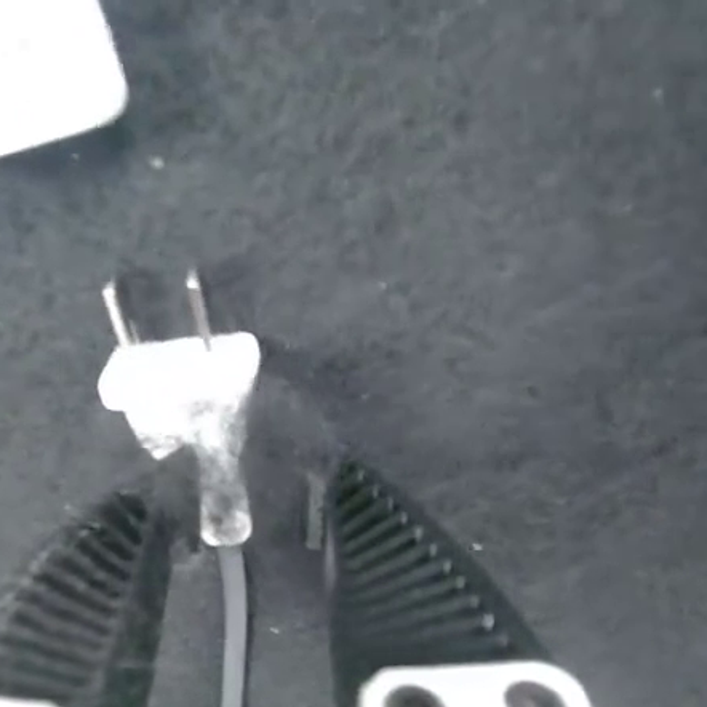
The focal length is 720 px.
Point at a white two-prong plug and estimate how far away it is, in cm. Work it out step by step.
Position in the image: (184, 387)
Edges: (105, 403), (247, 410)
Span in pixels = sqrt((247 - 105)^2 + (410 - 403)^2) = 142 px
Real span: about 2.3 cm
Distance from the camera = focal length * real span / span in pixels = 720 * 2.3 / 142 = 11.7 cm
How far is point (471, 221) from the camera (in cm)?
10.6
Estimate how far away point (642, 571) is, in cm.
13.4
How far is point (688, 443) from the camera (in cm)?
12.1
